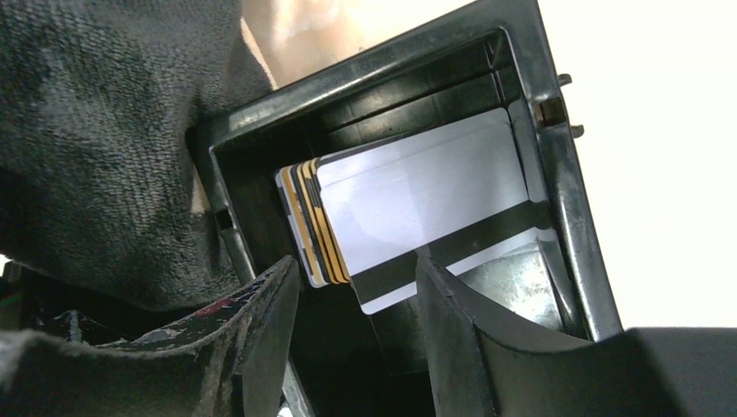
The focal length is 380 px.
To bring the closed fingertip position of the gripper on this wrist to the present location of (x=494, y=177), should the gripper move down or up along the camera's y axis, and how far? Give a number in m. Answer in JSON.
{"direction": "up", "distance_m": 0.034}

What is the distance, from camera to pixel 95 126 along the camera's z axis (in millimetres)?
127

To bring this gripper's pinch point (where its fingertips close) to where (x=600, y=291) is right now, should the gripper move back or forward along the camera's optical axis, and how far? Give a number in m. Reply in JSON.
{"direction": "back", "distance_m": 0.029}

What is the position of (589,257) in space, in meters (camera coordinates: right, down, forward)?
(0.070, 0.015, 0.118)

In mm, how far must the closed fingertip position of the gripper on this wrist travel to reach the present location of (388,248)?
14

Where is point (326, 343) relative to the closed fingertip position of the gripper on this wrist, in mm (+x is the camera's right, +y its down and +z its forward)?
(-16, 43, 31)

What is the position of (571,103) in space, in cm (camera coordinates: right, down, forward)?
(8.9, -4.7, 16.4)

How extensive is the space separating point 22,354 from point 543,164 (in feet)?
0.400

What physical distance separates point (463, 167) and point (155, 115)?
0.117m

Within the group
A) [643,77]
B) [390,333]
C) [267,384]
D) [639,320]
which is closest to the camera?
[267,384]

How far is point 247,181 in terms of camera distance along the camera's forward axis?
156 millimetres

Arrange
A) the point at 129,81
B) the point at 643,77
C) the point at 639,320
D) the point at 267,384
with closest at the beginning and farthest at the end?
the point at 267,384 → the point at 129,81 → the point at 643,77 → the point at 639,320

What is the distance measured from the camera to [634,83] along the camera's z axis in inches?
6.12

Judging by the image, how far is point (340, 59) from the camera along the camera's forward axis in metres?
0.189

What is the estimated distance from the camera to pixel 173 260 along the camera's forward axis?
0.152 m

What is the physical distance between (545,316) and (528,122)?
0.108 m

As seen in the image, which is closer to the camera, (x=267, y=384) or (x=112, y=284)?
(x=267, y=384)

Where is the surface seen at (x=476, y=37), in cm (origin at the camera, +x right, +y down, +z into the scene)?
(3.2, -5.2, 11.2)

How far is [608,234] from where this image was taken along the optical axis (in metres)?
0.171

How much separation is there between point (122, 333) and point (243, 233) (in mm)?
67

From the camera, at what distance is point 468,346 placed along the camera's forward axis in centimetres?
8.0

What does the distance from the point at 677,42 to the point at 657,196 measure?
0.063m

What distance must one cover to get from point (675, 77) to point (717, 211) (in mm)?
59

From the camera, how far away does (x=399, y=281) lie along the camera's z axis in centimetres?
15.7

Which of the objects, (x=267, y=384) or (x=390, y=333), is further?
(x=390, y=333)

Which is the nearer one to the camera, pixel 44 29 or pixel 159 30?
pixel 44 29

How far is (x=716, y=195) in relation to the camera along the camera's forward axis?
0.155 metres
